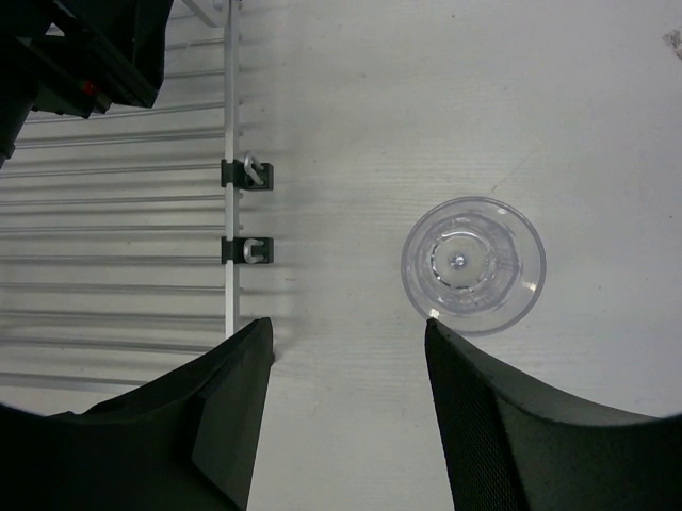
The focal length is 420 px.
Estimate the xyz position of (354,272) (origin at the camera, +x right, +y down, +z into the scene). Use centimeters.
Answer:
(0.4, 0.8, 35.1)

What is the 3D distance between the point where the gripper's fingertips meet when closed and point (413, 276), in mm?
201

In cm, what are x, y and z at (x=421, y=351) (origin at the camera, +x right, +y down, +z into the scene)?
(5.9, 7.4, 34.5)

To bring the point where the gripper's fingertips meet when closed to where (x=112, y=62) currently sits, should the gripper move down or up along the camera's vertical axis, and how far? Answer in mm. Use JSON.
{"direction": "up", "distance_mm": 124}

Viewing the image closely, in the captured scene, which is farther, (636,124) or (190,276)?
(190,276)

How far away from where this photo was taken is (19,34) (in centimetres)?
19.9

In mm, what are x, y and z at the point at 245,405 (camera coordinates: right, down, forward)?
(-27, 37, 108)

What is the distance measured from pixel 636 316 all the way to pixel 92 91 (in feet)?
1.299

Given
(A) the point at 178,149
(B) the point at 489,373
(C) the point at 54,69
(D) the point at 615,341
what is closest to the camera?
(B) the point at 489,373

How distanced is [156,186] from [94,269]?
4.01 inches

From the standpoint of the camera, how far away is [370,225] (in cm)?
34.7

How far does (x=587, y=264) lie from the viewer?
0.320 metres

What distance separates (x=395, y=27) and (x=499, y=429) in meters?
0.344

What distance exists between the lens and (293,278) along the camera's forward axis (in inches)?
14.19

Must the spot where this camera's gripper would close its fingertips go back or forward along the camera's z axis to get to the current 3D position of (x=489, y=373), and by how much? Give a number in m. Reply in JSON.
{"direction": "back", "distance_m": 0.060}

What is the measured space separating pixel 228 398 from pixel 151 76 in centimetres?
22.1

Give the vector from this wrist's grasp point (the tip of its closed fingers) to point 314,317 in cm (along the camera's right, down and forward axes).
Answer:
(-2.8, 3.0, 21.0)

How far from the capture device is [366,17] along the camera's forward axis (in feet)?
1.114

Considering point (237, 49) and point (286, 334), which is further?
point (286, 334)

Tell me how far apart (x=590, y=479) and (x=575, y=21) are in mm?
365

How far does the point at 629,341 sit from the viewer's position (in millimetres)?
317

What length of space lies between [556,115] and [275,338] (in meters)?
0.290

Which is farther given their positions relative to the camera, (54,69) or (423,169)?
(423,169)

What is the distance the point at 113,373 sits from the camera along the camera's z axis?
396mm

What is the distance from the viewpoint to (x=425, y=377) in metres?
0.346

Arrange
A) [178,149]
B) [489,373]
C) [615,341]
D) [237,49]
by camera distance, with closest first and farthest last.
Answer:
[489,373], [237,49], [615,341], [178,149]

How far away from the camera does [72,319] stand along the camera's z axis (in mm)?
400
